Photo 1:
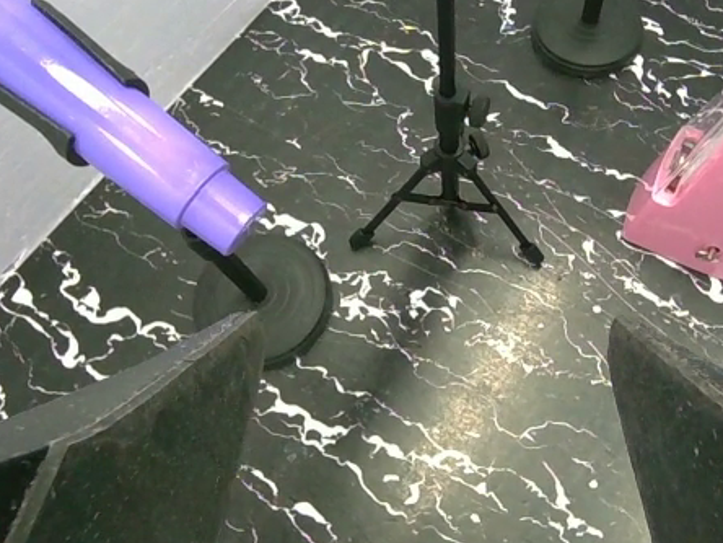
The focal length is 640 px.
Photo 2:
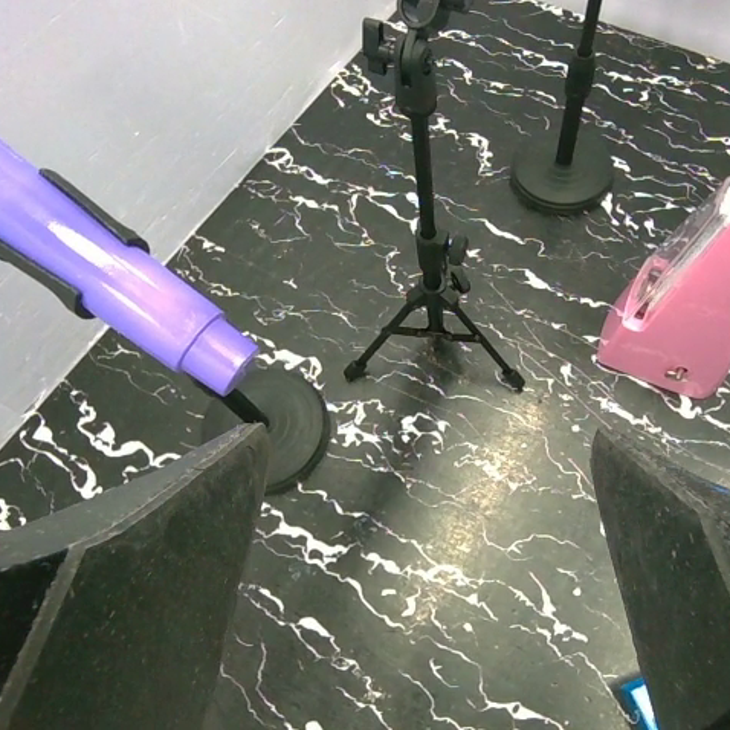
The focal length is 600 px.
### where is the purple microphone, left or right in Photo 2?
left

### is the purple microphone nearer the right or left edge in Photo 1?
left

